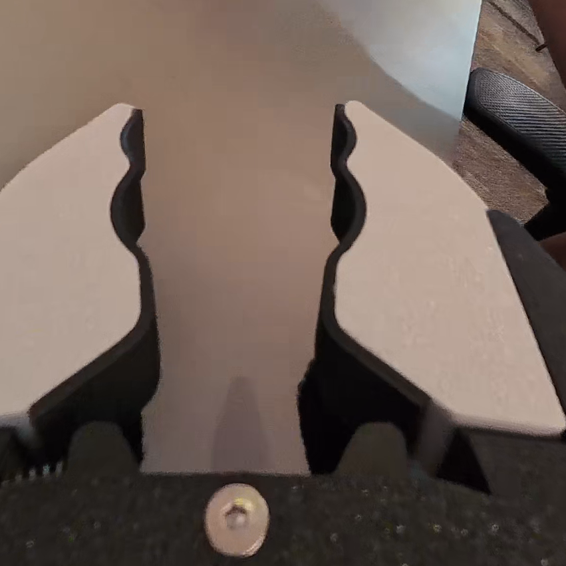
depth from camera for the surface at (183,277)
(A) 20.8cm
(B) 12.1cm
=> (A) 20.8cm
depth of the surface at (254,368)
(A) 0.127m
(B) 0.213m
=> (B) 0.213m
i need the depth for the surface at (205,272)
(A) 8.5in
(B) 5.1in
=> (A) 8.5in
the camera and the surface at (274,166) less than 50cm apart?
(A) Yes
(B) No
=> (A) Yes
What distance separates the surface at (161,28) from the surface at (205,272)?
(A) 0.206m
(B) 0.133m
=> (B) 0.133m
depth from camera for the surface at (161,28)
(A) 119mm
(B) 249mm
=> (B) 249mm
